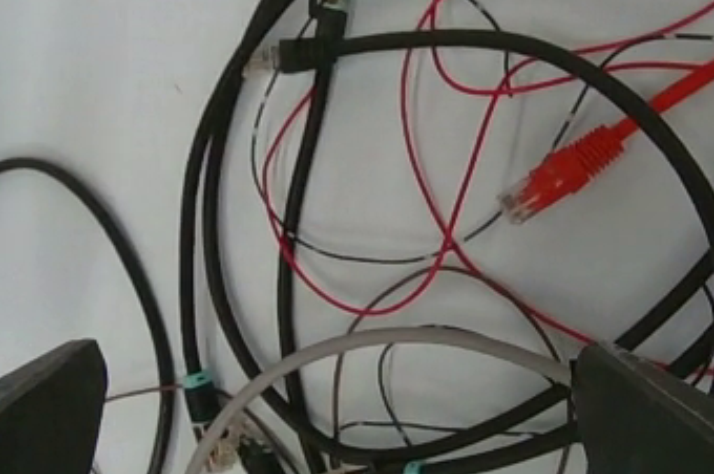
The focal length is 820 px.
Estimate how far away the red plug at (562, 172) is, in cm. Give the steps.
Physical size ≈ 4.5 cm
Opposite edges: (508, 218), (615, 130)
Size in pixels = √((615 - 508)² + (218 - 130)²) = 139 px
Distance from the camera = focal length × physical size / size in pixels = 820 × 4.5 / 139 = 26.5 cm
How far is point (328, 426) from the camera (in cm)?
33.2
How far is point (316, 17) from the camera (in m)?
0.33
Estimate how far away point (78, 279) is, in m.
0.40
